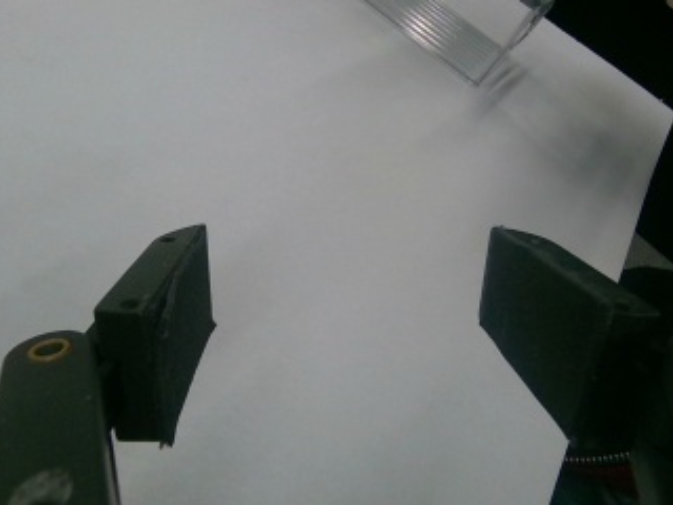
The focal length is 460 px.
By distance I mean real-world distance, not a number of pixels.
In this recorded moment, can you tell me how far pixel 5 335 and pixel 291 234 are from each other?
12.1 cm

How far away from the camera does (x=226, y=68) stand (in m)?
0.265

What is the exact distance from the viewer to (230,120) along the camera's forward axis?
0.243 m

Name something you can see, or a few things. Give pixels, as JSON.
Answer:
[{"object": "clear stand", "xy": [444, 36]}]

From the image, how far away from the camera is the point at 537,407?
0.728 feet

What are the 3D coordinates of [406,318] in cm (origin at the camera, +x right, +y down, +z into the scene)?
(3.3, 3.1, 21.9)

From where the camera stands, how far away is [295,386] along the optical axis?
0.583ft

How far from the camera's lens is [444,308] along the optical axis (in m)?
0.232

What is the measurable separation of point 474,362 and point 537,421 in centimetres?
3.8

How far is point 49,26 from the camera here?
22.8 centimetres

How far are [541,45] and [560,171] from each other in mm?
188

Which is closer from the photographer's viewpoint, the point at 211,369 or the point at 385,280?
the point at 211,369

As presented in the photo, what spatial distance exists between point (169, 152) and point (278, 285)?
0.278ft

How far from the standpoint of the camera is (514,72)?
0.411 metres

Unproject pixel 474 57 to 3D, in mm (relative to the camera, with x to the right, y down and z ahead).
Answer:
(115, -164, 394)

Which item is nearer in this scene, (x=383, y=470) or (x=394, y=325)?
(x=383, y=470)

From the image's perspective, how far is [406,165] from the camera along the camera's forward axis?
282 mm

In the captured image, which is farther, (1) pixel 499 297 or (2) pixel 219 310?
(2) pixel 219 310
